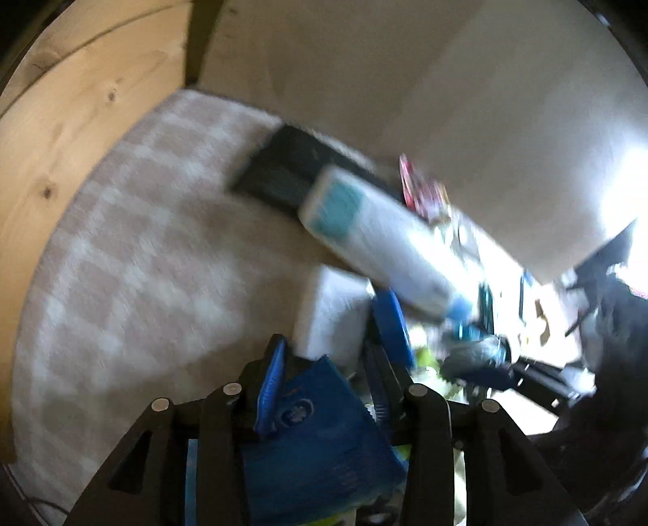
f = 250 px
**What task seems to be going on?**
Picking up or sorting small items

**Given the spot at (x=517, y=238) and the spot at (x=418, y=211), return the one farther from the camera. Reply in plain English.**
The spot at (x=517, y=238) is further.

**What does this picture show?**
A black gripper holds a blue packet near a jumble of small items, including a white bottle, on a pale checked cloth surface beside light wood.

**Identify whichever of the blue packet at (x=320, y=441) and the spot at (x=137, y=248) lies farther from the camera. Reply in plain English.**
The spot at (x=137, y=248), I'd say.

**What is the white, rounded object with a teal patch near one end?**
It looks like a white plastic bottle or tube.

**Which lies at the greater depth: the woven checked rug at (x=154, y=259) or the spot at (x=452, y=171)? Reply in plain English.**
Looks like the spot at (x=452, y=171).

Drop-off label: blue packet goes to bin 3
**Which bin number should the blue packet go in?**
Bin 3

